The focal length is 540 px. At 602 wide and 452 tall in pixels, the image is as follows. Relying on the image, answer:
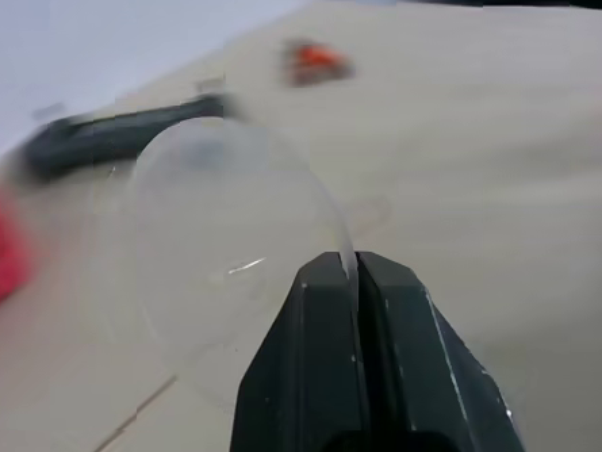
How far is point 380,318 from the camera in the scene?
71 millimetres

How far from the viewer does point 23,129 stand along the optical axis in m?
0.543

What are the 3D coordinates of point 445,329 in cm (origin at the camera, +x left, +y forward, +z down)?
(-1.9, 7.0, 1.4)

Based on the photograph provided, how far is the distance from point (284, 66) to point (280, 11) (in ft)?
0.581

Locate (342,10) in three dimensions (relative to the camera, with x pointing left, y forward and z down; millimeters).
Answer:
(-65, 836, -338)

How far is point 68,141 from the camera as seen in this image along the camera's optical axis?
19.16 inches

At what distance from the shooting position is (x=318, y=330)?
68 millimetres

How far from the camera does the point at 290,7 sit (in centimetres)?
78.3

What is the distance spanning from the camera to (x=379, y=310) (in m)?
0.072

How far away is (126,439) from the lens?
248 mm

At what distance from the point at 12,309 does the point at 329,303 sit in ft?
1.067

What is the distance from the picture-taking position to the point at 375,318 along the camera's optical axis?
0.072m

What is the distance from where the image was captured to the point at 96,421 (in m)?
0.257

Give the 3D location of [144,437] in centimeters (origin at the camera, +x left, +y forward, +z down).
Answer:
(7.4, 24.7, 10.0)
